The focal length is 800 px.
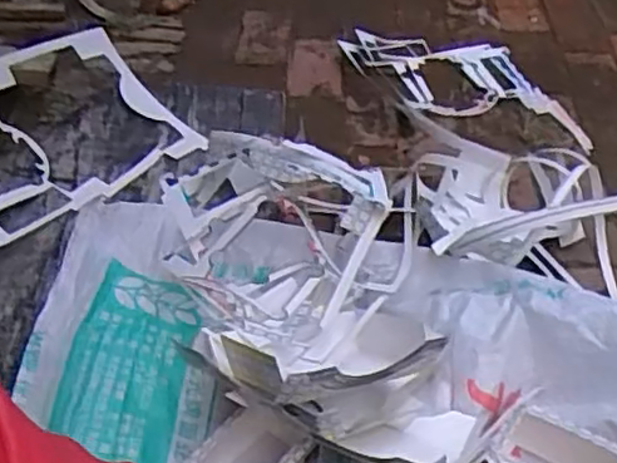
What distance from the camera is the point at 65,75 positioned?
1.514 metres

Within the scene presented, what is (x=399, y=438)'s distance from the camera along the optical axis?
993mm

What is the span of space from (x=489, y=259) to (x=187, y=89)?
0.688m

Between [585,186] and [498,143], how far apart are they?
26.6 centimetres

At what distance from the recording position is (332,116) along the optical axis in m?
1.540

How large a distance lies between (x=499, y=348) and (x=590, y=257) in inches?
12.95

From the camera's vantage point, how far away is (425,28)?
1.772m

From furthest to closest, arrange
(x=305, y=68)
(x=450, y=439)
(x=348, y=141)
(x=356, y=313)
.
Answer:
(x=305, y=68) → (x=348, y=141) → (x=356, y=313) → (x=450, y=439)

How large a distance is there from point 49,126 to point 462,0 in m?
0.972

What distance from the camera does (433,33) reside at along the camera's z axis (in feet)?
5.769

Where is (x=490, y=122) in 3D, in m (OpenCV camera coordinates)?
(0.342, -0.205, 1.532)

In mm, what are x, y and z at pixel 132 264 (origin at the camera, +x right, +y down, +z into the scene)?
(-257, 48, 1160)

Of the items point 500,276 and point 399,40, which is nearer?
point 500,276

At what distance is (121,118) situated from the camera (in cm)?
143.5

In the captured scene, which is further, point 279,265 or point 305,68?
point 305,68

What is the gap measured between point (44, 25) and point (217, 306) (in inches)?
26.98

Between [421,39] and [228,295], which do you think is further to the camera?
[421,39]

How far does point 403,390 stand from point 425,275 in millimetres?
233

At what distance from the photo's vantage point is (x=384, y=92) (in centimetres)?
157.4

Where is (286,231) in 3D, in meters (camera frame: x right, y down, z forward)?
(-0.035, 0.000, 1.282)

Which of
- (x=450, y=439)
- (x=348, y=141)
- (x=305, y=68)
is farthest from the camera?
(x=305, y=68)

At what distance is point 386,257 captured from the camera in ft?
4.107

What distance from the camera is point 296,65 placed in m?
1.668
